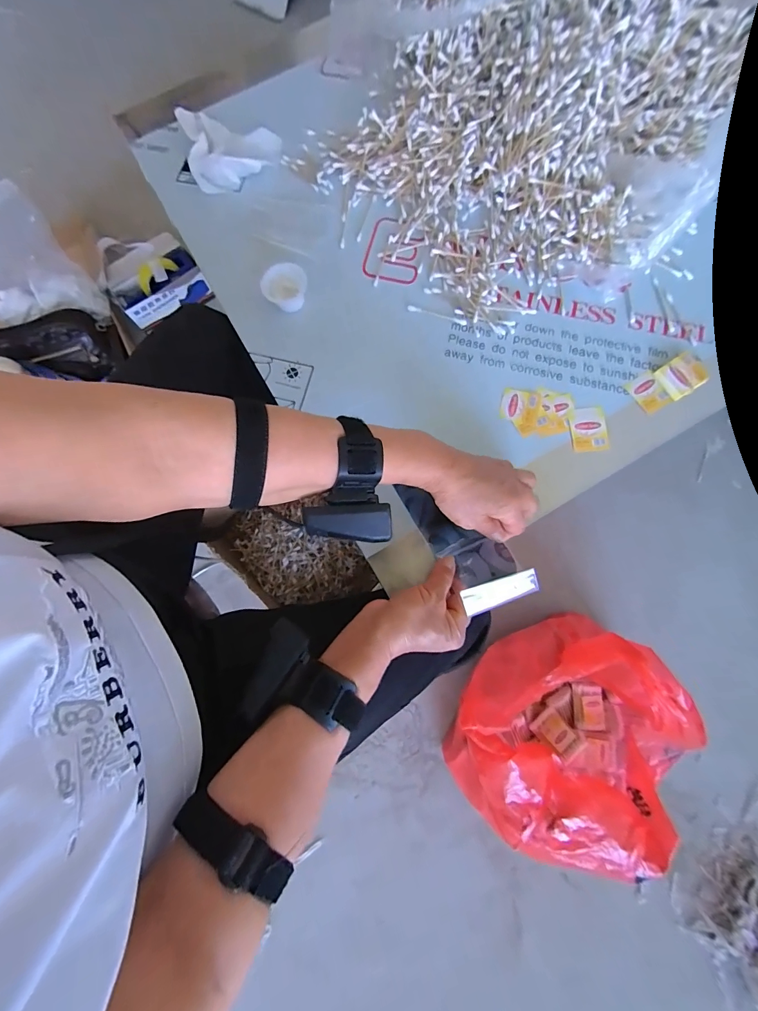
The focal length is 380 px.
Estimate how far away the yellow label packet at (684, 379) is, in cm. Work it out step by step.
Endpoints: (662, 389), (701, 362)
Actual size ≈ 5.4 cm
Size in the image = √((701 − 662)² + (389 − 362)²) = 47 px
Depth = focal length × actual size / size in the image = 380 × 5.4 / 47 = 43.7 cm
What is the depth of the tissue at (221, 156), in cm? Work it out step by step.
Endpoints: (188, 152), (281, 152)
Actual size ≈ 12.5 cm
Size in the image = 281 − 188 = 93 px
Depth = focal length × actual size / size in the image = 380 × 12.5 / 93 = 51.1 cm
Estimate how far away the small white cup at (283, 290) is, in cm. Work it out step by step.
Endpoints: (285, 262), (285, 312)
Actual size ≈ 6.1 cm
Size in the image = 312 − 262 = 50 px
Depth = focal length × actual size / size in the image = 380 × 6.1 / 50 = 46.4 cm
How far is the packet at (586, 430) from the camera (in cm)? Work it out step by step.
Endpoints: (588, 407), (588, 452)
Actual size ≈ 5.1 cm
Size in the image = 452 − 407 = 45 px
Depth = focal length × actual size / size in the image = 380 × 5.1 / 45 = 43.1 cm
